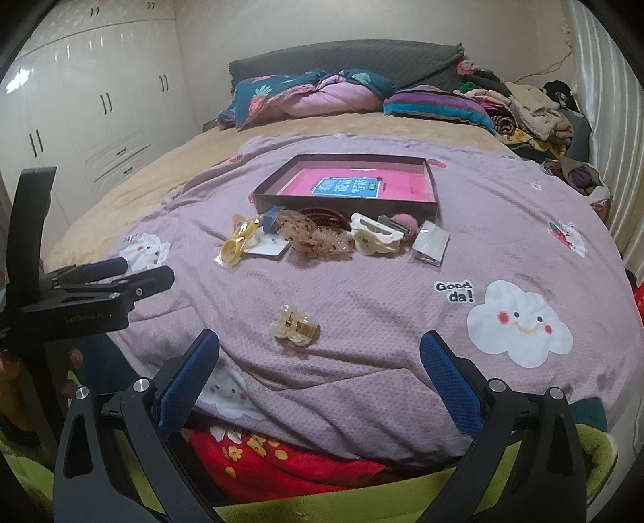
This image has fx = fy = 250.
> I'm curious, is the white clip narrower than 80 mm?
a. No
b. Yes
b.
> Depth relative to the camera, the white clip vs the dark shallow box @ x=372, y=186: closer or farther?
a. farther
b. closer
b.
